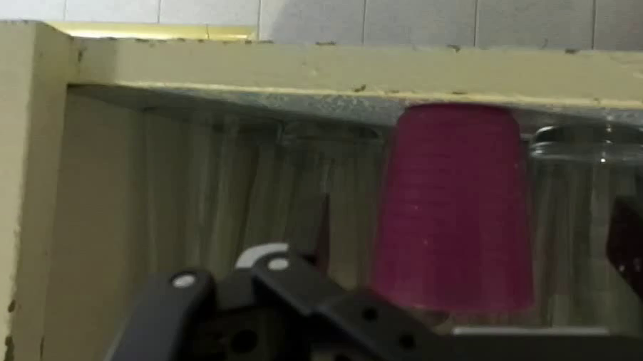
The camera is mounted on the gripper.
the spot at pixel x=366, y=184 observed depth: 33 cm
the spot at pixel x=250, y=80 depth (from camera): 22 cm
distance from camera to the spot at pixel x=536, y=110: 22 cm
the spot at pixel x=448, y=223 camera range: 21 cm
